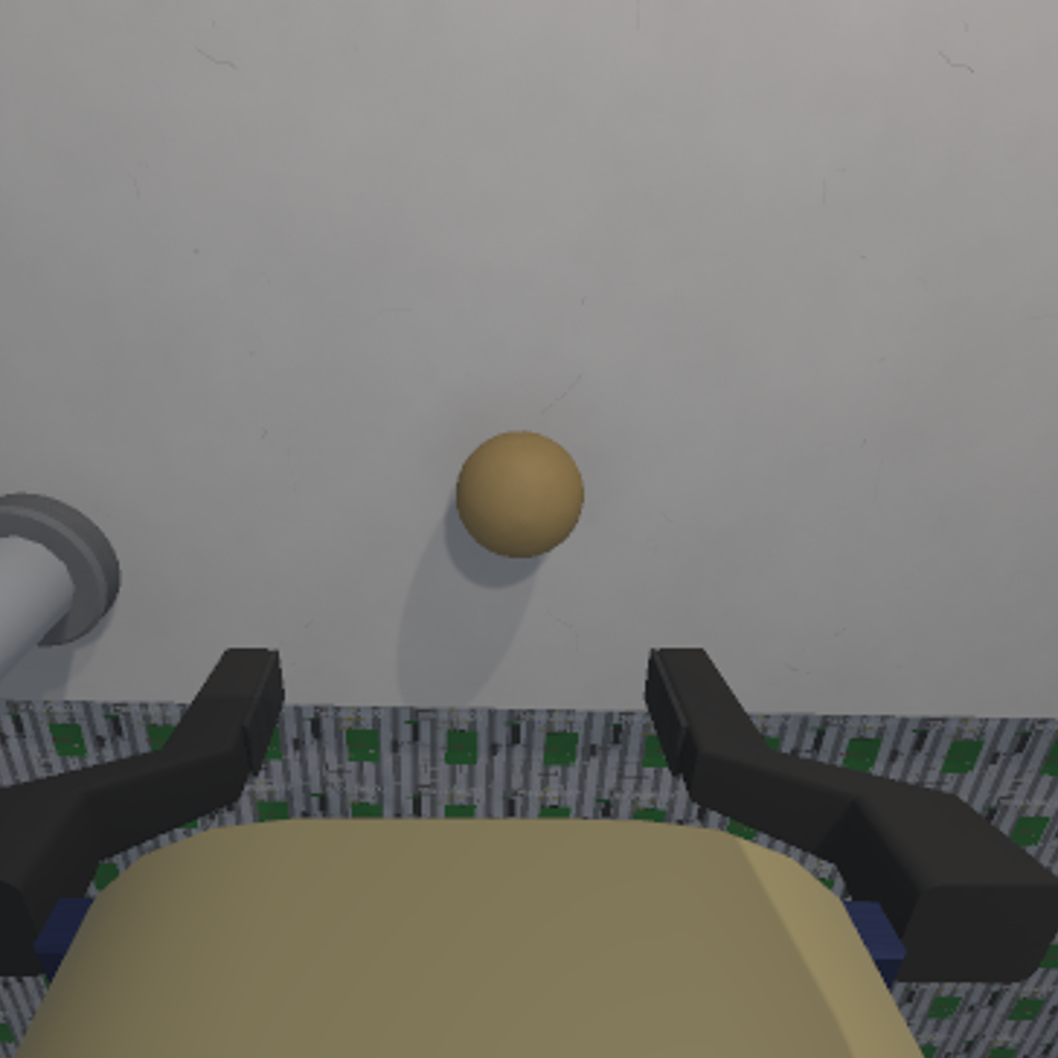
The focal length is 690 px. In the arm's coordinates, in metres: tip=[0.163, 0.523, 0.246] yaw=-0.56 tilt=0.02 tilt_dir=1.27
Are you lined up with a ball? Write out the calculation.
Ball: pixel (518, 495)
Going straight down, the gripper lands at: (463, 357)
Gap right in the image ≈ 0.025 m
Gap up in the image ≈ -0.051 m
Image right, in the arm's axes = (cos(yaw), sin(yaw)) = (cos(-0.56), sin(-0.56)) = (0.847, -0.531)
Image up, in the arm's axes = (-sin(yaw), cos(yaw)) = (0.531, 0.847)
Move = gap right × image right + gap up × image up = 0.025 × (0.847, -0.531) + (-0.051) × (0.531, 0.847) = (-0.006, -0.056) m
Target = tip + move = (0.163, 0.523) + (-0.006, -0.056) = (0.157, 0.467) m
Length of the move = √((-0.006)² + (-0.056)²) = 0.056 m
Lined up (within 0.02 m)? 0.056 ≥ 0.02, so no
